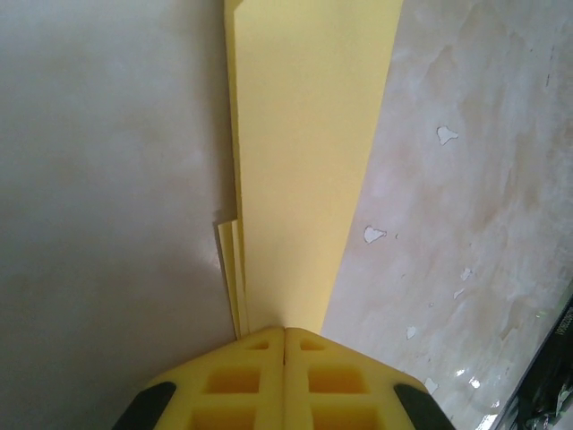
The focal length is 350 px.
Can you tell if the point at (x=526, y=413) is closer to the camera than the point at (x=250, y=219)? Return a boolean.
False
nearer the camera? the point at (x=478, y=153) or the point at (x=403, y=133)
The point at (x=403, y=133).
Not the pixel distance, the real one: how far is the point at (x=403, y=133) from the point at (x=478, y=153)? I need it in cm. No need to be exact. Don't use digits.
Six centimetres.
